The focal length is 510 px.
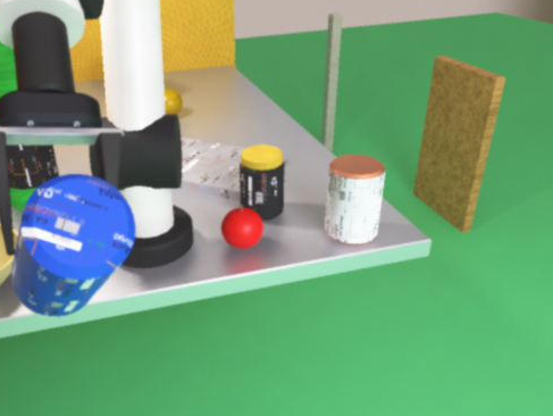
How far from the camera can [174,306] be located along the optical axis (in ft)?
5.60

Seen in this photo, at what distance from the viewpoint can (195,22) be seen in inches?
59.77

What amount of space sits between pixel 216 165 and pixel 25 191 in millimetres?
333

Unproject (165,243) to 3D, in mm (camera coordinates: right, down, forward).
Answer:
(-149, 48, 676)

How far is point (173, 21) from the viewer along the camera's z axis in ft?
4.90

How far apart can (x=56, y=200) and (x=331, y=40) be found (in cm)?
241.8

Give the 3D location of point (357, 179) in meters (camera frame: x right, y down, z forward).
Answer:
(0.104, -0.038, 0.691)

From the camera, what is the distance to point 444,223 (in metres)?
2.21

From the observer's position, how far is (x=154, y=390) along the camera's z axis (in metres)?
1.40

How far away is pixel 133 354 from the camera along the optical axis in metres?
1.51

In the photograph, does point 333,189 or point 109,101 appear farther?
point 333,189

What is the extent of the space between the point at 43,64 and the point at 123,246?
175 mm

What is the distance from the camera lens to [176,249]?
2.262 feet

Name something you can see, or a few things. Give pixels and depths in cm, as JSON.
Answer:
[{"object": "can", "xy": [354, 198], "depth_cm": 70.5}, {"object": "jar", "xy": [262, 181], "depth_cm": 75.7}]

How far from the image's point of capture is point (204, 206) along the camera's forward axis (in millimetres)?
835

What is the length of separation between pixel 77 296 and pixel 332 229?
1.536 feet
